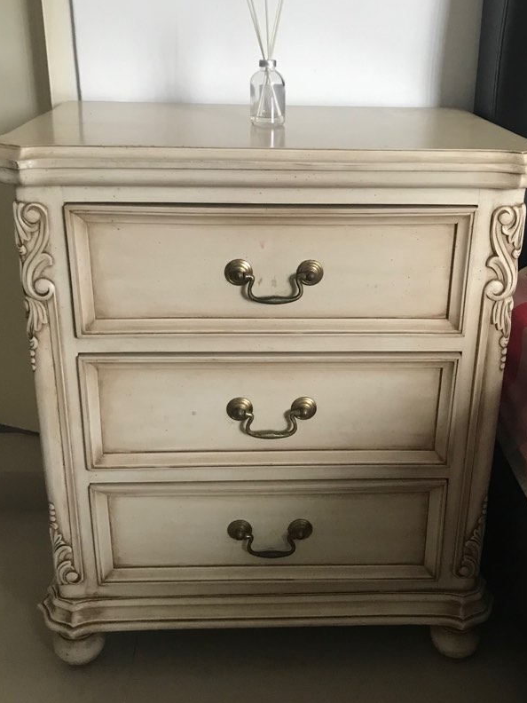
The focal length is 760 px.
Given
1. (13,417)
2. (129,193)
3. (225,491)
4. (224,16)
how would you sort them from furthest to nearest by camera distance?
(13,417), (224,16), (225,491), (129,193)

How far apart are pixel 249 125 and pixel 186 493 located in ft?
1.62

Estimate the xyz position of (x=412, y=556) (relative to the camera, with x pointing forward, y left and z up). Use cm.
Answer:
(106, -21, -29)

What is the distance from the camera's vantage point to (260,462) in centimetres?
99

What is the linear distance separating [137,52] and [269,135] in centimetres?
40

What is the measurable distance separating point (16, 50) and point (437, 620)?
3.66ft

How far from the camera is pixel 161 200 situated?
0.86 m

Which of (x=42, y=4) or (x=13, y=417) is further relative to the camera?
(x=13, y=417)

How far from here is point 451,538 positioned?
3.43 ft

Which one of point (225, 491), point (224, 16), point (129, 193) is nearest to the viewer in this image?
point (129, 193)

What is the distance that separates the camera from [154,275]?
0.90m

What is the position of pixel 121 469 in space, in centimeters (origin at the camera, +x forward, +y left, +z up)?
(99, 18, -15)

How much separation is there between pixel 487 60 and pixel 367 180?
0.48 meters

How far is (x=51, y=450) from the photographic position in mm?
979

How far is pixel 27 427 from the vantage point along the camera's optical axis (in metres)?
1.53

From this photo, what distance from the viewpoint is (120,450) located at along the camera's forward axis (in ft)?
3.26

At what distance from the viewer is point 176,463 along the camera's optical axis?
0.99m

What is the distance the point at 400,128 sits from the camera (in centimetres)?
102

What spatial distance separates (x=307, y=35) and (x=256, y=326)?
557 mm

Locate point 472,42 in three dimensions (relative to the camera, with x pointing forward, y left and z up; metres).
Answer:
(1.22, -0.34, 0.50)

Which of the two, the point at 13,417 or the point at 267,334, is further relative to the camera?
the point at 13,417

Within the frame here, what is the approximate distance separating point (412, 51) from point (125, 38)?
1.51 feet

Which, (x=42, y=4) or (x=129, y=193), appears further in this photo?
(x=42, y=4)
